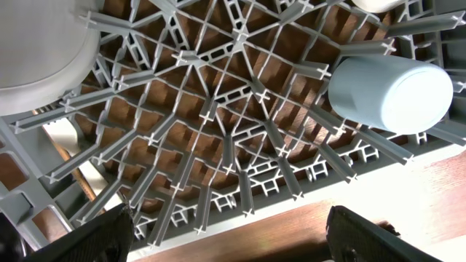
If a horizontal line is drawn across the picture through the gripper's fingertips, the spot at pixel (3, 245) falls below it.
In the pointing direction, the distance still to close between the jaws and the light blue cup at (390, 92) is 10.8 centimeters.
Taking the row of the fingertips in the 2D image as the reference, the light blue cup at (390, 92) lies above it.
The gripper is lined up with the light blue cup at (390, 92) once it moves 12.4 centimeters to the right and 2.2 centimeters up.
